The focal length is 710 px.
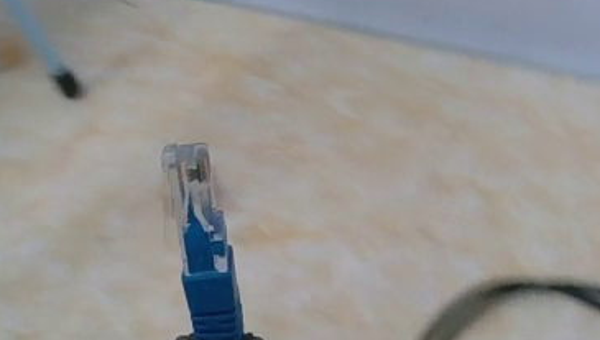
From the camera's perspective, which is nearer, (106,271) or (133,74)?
(106,271)

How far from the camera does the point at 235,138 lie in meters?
0.576

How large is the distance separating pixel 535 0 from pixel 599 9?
5.0 centimetres

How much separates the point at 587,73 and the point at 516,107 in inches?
3.54

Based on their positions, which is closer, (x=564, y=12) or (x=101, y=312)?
(x=101, y=312)

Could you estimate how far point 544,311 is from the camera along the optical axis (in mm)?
438

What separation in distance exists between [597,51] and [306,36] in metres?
0.248

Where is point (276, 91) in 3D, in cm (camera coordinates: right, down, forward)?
(-2.1, -6.6, 61.9)

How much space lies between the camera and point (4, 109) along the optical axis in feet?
2.058

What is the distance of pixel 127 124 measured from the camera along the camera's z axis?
0.599 m

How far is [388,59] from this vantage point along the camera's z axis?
2.111 ft

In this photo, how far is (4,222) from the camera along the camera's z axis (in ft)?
1.709

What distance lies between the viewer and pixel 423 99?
0.599 meters

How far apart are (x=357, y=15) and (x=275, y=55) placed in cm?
10.2

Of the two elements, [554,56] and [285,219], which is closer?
[285,219]

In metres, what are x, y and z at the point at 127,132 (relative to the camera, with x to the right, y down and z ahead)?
(-0.145, -0.031, 0.592)

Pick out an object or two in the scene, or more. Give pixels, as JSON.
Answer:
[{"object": "black coiled wire", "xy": [551, 289]}]

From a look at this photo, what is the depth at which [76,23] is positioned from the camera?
0.726m
